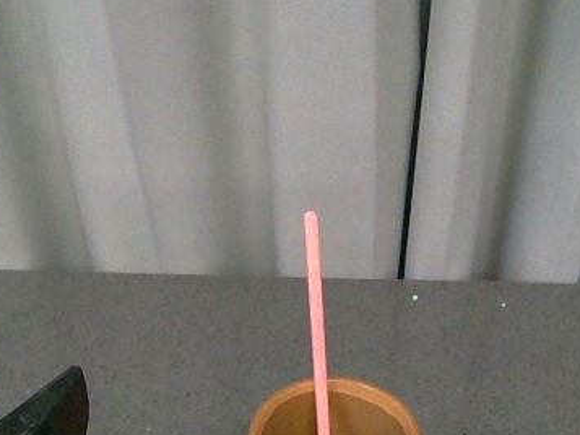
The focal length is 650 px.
the chopstick @ (x=317, y=346) depth - 31.3cm.
distance camera to the surface at (x=439, y=273) - 63.9cm.
the surface at (x=338, y=344) depth estimate - 56.0cm.
